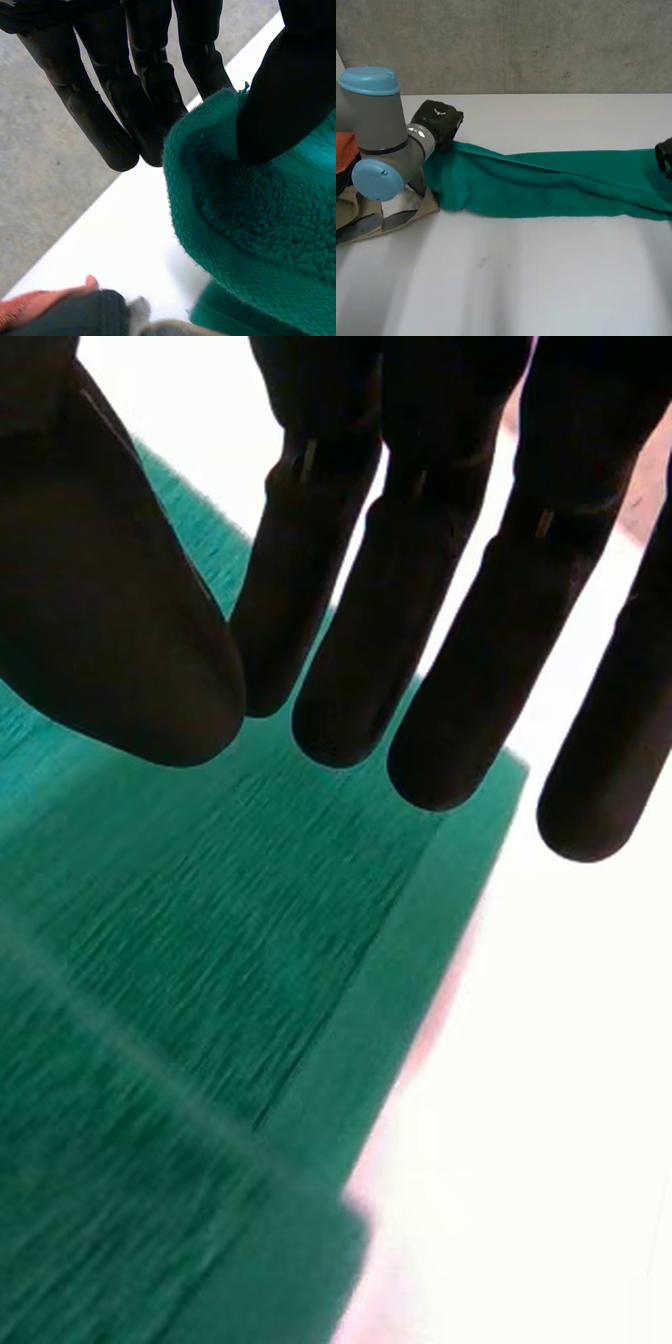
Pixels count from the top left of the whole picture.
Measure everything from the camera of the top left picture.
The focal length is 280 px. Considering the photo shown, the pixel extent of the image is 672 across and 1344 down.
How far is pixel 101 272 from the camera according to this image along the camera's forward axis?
0.363 metres

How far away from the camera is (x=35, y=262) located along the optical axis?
0.528 m

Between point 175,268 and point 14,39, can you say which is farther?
point 14,39

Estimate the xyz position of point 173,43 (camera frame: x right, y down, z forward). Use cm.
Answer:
(1.2, -25.7, 56.8)

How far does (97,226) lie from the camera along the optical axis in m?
0.470

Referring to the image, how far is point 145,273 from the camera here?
0.996ft

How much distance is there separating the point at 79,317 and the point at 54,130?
36.4 centimetres

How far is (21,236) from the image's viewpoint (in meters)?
0.511

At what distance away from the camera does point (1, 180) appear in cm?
48.2

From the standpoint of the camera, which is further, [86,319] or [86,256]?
[86,256]

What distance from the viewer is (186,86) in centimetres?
60.3

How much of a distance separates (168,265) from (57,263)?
0.860 feet

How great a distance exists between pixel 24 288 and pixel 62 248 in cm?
8.8

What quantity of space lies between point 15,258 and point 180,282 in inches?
15.30

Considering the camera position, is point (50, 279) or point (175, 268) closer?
point (175, 268)

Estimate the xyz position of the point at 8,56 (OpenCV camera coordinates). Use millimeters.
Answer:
(-250, -175, 451)

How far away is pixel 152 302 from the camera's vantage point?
0.859ft
